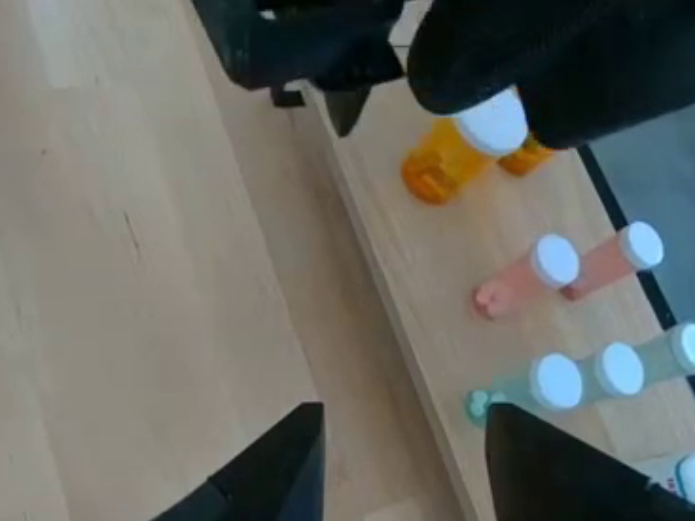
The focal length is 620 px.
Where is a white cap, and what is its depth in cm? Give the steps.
Position in the image: (641, 243)
Edges: (631, 223), (652, 266)
Size in pixels = sqrt((652 - 631)^2 + (266 - 223)^2) = 48 px
Actual size: about 2.6 cm
Distance = focal length * actual size / size in pixels = 620 * 2.6 / 48 = 33.6 cm
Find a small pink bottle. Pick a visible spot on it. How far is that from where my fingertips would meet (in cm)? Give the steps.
Where the fingertips would meet: pixel (398, 442), depth: about 10.9 cm
Small pink bottle: pixel (544, 269), depth: about 30.8 cm
Forward = object depth - fingertip depth = 30.8 - 10.9 = 19.9 cm
Right of the fingertips: about 9.2 cm
Down from the fingertips: about -5.2 cm
Straight-line distance = sqrt(forward^2 + right^2 + down^2) = sqrt(19.9^2 + 9.2^2 + (-5.2)^2) = 22.5 cm
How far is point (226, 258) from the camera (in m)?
0.36
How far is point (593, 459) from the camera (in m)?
0.08
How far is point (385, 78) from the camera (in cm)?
18.8
